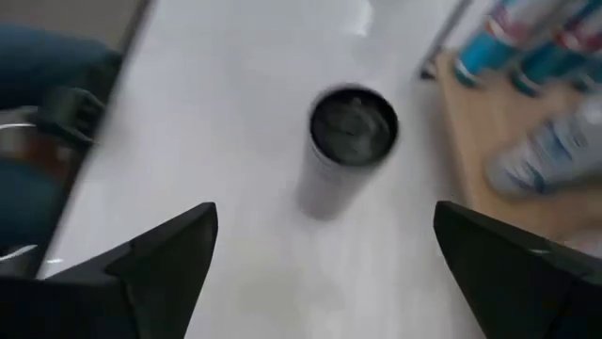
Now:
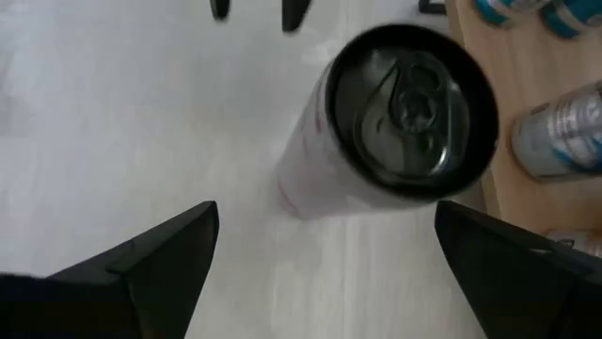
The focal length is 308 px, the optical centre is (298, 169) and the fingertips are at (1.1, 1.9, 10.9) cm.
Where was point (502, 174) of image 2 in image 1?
[483, 198]
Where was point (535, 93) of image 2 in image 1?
[506, 137]
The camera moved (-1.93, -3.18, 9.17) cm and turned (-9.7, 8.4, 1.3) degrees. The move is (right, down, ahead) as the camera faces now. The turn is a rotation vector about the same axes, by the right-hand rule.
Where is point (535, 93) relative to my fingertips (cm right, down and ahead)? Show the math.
Match in image 1: (506, 137)
Lens distortion: small
Corrected for the turn = (506, 137) rotated by (9.7, -8.4, -1.3) degrees = (450, 84)
Disparity in x = 450 - 535 = -85 px
Pixels from centre = 450 - 298 = 152 px
Depth = (focal length * move right - pixels from centre * move ahead) / disparity = (308 * (-1.93) - 152 * 9.17) / (-85) = (-594.44 - 1393.84) / (-85) = -1988.28 / (-85) = 23.4 cm
Right of the camera ≈ 18.3 cm
Down from the camera ≈ -5.8 cm
From the fingertips = (right, down, depth) - fingertips = (18.3, -5.8, 23.4) - (1.1, 1.9, 10.9) = (17.2, -7.7, 12.5) cm
Between the fingers? no
